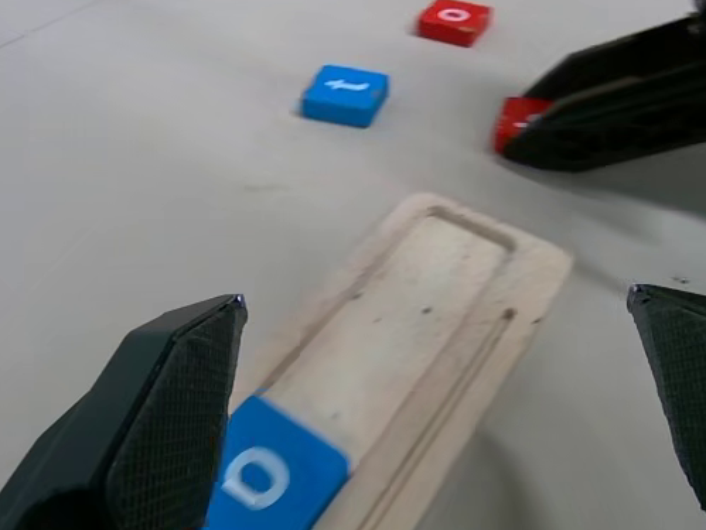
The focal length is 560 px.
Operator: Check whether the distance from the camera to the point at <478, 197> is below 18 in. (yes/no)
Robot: yes
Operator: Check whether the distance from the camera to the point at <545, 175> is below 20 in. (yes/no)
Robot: yes
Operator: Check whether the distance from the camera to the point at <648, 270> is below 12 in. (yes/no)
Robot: yes
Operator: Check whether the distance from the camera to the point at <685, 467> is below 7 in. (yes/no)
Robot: yes
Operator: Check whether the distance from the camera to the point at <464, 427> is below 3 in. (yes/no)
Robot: no
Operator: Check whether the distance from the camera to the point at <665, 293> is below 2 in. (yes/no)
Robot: no
